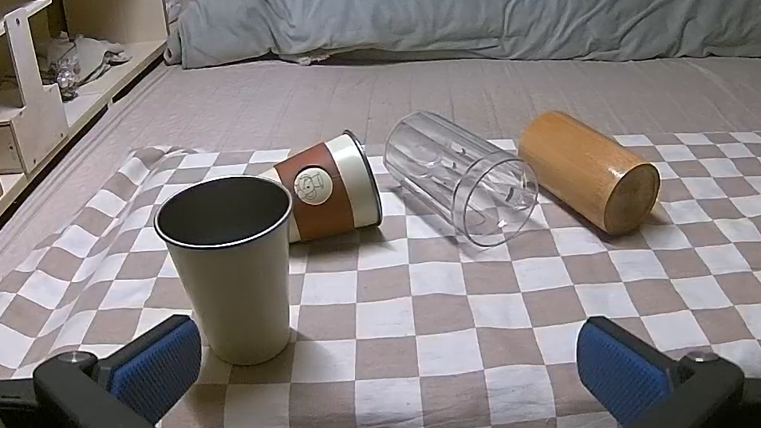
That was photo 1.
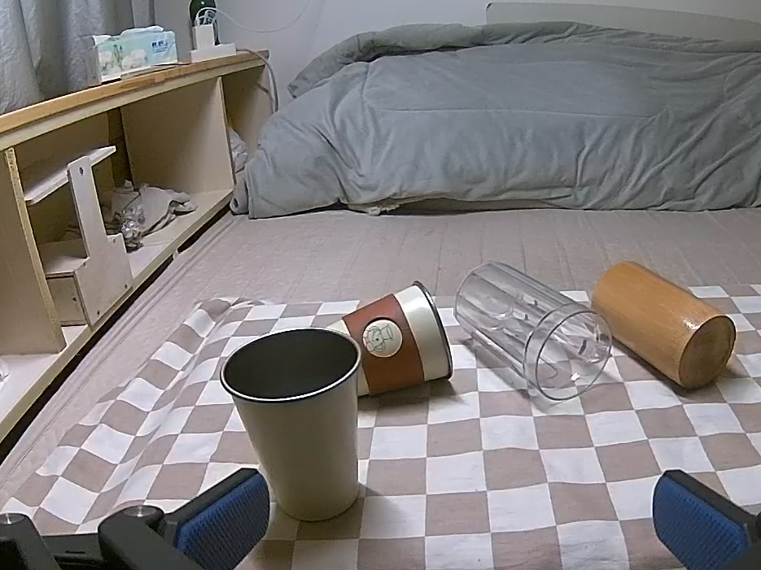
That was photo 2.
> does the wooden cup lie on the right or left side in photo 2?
right
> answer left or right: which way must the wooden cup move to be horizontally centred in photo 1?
left
